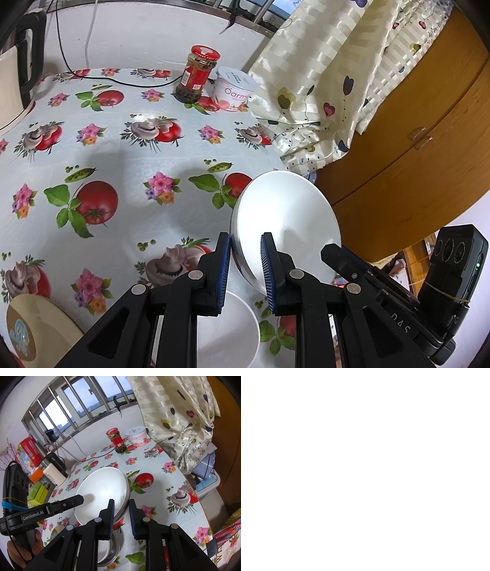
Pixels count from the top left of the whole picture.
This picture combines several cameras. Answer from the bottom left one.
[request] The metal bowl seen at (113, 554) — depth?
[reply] 15.9 centimeters
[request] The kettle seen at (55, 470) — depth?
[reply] 50.1 centimeters
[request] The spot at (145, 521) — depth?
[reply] 7.6 centimeters
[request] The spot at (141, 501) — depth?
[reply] 26.7 centimeters
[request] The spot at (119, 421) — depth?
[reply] 55.0 centimeters
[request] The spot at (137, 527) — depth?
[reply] 7.3 centimeters
